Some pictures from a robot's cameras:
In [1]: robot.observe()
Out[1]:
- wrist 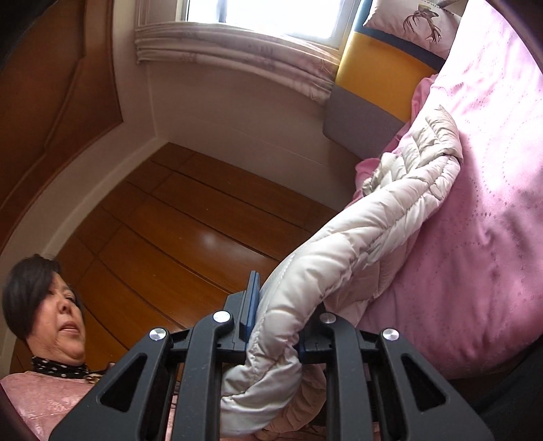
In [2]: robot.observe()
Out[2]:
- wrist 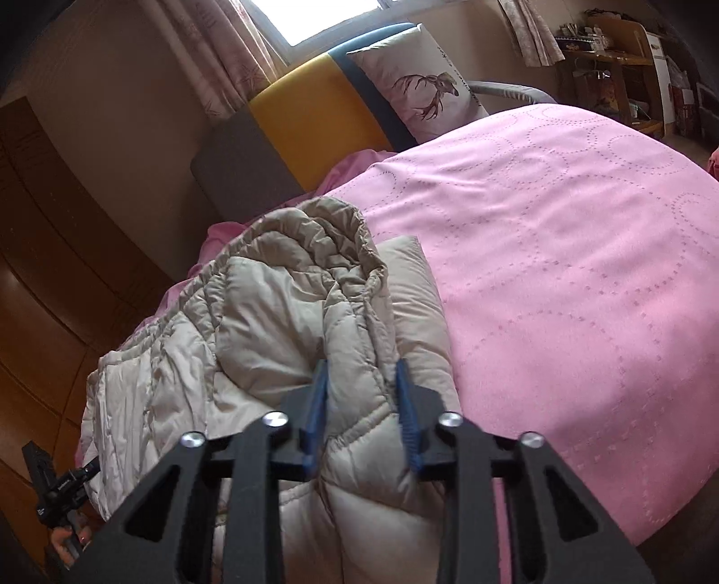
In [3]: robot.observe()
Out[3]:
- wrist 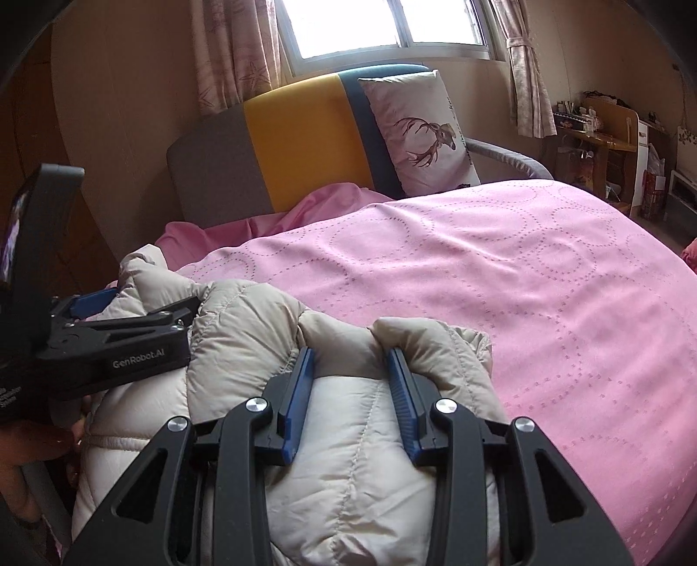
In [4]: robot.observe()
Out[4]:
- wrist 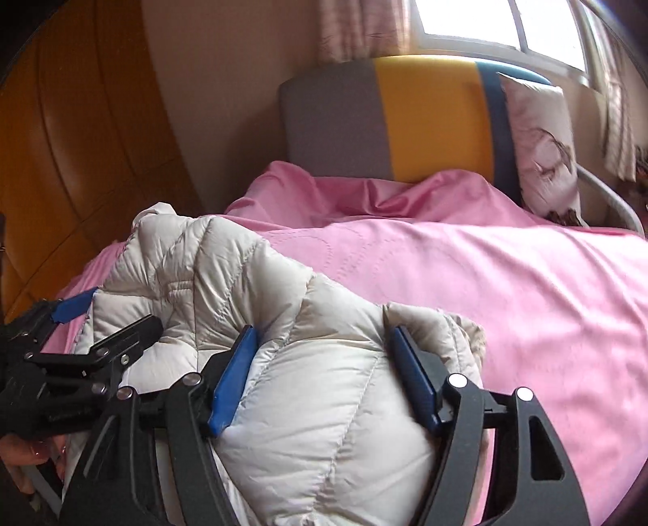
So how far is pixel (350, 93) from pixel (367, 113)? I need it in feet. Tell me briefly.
Roughly 0.3ft in a straight line.
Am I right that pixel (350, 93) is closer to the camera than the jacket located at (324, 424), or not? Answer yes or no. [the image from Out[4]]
no
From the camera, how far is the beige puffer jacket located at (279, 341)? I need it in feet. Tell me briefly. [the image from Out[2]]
Maybe 0.5ft.
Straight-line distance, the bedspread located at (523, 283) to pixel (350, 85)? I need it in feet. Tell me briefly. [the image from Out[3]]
approx 3.2ft
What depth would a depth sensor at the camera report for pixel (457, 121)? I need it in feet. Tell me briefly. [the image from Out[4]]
Looks like 2.3ft.
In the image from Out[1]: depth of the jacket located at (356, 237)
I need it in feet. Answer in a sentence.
I'd estimate 0.3ft.
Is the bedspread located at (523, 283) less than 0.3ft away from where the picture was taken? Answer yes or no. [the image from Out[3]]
no
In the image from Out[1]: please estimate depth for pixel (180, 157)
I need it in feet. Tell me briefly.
Approximately 7.0ft.
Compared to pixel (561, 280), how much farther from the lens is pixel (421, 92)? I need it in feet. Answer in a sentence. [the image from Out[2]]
Depth difference is 1.9ft.
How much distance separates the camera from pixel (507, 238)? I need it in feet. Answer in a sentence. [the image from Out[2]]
I'd estimate 0.7ft.
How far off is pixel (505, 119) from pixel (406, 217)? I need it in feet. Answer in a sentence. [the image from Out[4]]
I get 1.8ft.
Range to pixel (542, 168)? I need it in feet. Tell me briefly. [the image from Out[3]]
1.9ft or so.
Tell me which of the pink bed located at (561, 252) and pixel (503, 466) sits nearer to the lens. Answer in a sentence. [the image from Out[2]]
It looks like pixel (503, 466) is nearer.
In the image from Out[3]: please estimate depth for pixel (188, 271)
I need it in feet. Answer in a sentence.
It's about 1.4ft away.
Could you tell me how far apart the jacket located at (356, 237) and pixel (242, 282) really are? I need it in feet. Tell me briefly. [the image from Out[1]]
About 4.9ft.
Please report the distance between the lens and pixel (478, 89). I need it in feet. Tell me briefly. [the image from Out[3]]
3.3ft from the camera.
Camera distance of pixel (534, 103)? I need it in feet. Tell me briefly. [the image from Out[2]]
Around 1.6ft.
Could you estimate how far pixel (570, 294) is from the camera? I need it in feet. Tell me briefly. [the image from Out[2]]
Maybe 0.5ft.
